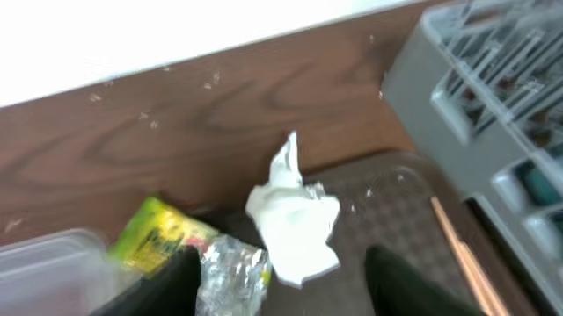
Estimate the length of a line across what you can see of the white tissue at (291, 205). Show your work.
Real size ~ 10.9 cm
Opposite edges: (271, 165), (324, 272)
Size in pixels = sqrt((324 - 271)**2 + (272 - 165)**2) = 119 px
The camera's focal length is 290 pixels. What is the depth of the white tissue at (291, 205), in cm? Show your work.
Distance = focal length * real size / size in pixels = 290 * 10.9 / 119 = 26.6 cm
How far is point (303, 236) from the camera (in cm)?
24.9
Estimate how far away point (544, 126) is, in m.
0.32
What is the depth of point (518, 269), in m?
0.24
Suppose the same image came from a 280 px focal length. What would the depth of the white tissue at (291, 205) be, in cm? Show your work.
Distance = focal length * real size / size in pixels = 280 * 10.9 / 119 = 25.6 cm
